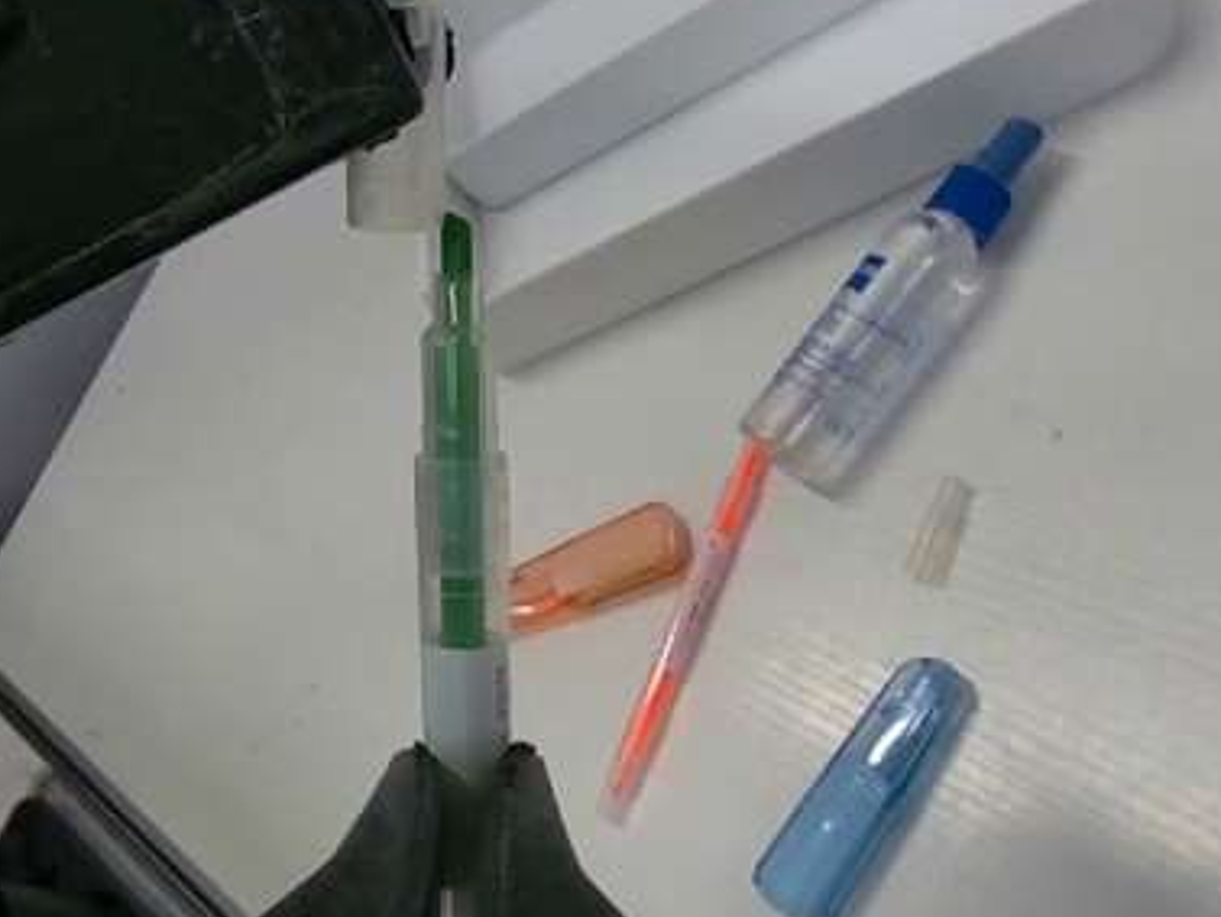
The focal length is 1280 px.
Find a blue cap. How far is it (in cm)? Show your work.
Location: (979, 186)
Edge pixels: (960, 219), (1028, 120)
Size in the image = sqrt((1028 - 960)^2 + (219 - 120)^2) = 120 px
Real size: about 3.7 cm
Distance from the camera = focal length * real size / size in the image = 1280 * 3.7 / 120 = 39.5 cm
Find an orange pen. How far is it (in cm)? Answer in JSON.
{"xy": [727, 533], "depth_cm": 42.2}
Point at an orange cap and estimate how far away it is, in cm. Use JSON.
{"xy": [633, 552], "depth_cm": 43.2}
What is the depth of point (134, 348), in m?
0.679
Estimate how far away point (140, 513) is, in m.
0.626
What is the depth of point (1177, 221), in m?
0.372
